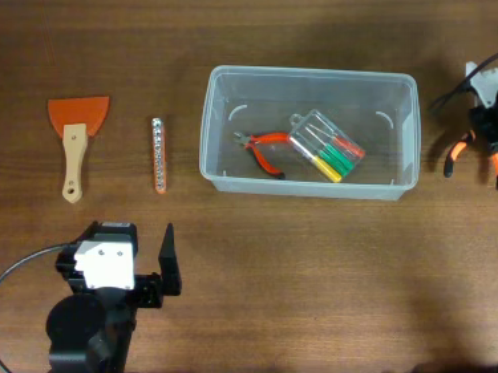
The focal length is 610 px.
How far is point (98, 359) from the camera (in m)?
0.608
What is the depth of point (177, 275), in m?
0.730
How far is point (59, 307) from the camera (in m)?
0.601
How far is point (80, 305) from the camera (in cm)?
60.2
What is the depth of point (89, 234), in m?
0.764
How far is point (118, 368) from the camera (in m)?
0.647
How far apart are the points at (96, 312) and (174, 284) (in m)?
0.153
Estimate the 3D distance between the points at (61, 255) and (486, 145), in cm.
57.3
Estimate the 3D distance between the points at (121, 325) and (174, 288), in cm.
9.0
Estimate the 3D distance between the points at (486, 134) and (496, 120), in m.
0.024
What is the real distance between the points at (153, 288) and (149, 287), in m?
0.005
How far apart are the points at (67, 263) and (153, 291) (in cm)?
10.6
